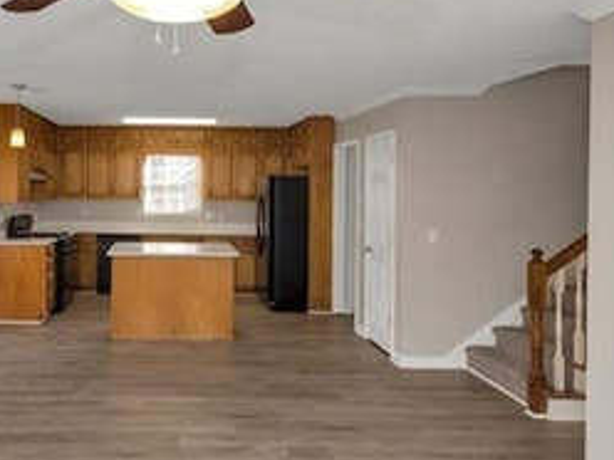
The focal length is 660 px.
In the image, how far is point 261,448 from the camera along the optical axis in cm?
384

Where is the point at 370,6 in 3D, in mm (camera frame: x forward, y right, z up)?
(3014, 275, 1046)

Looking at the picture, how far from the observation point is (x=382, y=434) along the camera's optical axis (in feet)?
13.8

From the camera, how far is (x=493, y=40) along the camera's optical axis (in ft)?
12.5

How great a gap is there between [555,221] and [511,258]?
475mm

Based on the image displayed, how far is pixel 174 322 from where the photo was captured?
632cm

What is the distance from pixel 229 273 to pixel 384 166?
1.80 metres

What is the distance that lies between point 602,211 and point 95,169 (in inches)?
265

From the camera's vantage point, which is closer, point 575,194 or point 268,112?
point 575,194

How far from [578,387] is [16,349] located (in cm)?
438

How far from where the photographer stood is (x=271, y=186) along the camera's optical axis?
7574mm

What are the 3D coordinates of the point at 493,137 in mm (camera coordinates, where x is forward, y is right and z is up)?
(5651, 1494, 799)

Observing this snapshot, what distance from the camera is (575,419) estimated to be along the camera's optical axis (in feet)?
15.3

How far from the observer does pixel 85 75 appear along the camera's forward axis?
467 cm

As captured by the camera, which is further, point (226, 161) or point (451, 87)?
point (226, 161)

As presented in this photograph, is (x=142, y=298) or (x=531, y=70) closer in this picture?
(x=531, y=70)

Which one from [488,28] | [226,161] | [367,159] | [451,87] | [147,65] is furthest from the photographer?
[226,161]

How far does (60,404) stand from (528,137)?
417 centimetres

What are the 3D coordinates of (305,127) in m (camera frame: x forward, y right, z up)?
(7.70, -0.06, 1.23)

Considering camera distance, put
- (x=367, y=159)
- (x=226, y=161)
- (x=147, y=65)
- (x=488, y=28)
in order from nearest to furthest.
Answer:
(x=488, y=28), (x=147, y=65), (x=367, y=159), (x=226, y=161)

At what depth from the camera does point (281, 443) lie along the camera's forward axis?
3.94m

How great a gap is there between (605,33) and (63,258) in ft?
20.5

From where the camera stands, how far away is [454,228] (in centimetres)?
570
